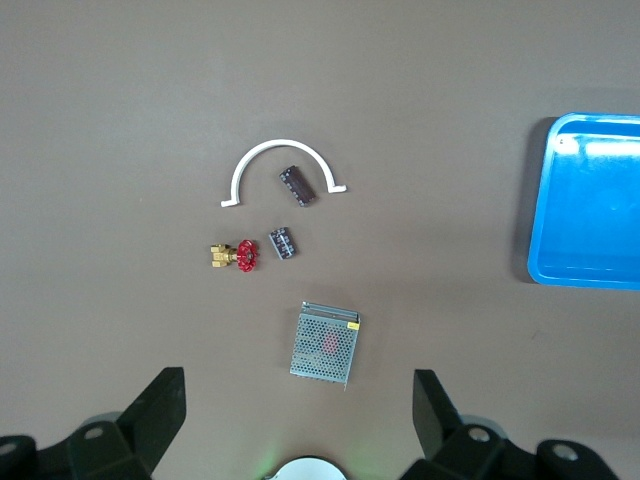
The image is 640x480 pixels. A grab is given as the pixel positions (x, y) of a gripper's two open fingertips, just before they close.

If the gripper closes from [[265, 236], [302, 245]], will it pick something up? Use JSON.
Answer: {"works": true}

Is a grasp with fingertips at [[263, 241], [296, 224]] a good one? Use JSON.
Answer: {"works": true}

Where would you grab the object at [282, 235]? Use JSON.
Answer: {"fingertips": [[270, 247], [297, 236]]}

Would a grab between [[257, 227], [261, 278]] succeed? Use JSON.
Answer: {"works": false, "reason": "slips"}

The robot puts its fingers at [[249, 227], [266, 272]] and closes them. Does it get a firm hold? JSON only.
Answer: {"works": false, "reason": "slips"}

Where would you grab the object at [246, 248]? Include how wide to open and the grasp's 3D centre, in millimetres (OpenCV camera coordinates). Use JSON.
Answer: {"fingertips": [[243, 229], [252, 277]], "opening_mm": 81, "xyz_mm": [-123, 16, 638]}

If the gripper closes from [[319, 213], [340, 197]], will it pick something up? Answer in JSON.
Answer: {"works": false, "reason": "misses"}

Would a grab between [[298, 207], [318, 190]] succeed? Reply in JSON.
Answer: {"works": true}

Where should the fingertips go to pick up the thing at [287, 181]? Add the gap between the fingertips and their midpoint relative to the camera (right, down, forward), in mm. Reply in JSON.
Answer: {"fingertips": [[287, 194], [310, 176]], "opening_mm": 47, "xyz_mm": [-39, -94, 622]}

